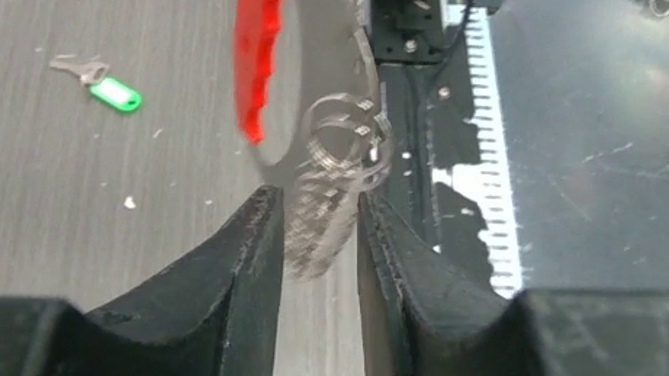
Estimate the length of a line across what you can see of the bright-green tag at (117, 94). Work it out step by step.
True size ~ 4.0 cm
Edge pixels: (97, 83), (137, 106)
Apparent size = sqrt((137 - 97)**2 + (106 - 83)**2) = 46 px
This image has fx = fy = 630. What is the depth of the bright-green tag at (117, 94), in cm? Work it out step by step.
Distance = focal length * true size / apparent size = 630 * 4.0 / 46 = 54.8 cm
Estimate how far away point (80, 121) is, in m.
0.532
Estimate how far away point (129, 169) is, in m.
0.518
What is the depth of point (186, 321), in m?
0.073
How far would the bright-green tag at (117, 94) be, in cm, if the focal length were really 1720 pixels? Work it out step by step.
Distance = focal length * true size / apparent size = 1720 * 4.0 / 46 = 149.6 cm
